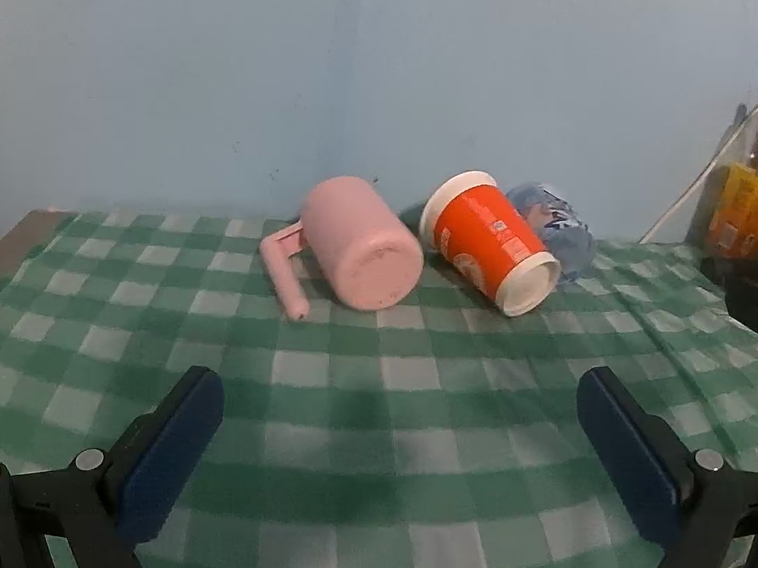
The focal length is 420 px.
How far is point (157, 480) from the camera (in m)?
0.07
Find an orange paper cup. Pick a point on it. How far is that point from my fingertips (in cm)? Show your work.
Where the fingertips would meet: at (397, 355), depth ≈ 13.1 cm
Orange paper cup: at (471, 223), depth ≈ 34.6 cm
Forward = object depth − fingertip depth = 34.6 − 13.1 = 21.5 cm
Right of the fingertips ≈ 6.1 cm
Down from the fingertips ≈ -5.2 cm
Total distance = √(forward² + right² + down²) = √(21.5² + 6.1² + (-5.2)²) = 22.9 cm
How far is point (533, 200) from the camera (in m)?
0.42
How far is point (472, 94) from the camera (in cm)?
40.2
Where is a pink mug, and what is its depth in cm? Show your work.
Pixel: (371, 261)
Edges: (283, 307), (393, 213)
Apparent span = √((393 − 283)² + (307 − 213)²) = 145 px
Real span ≈ 10.8 cm
Depth = focal length × real span / apparent span = 420 × 10.8 / 145 = 31.3 cm
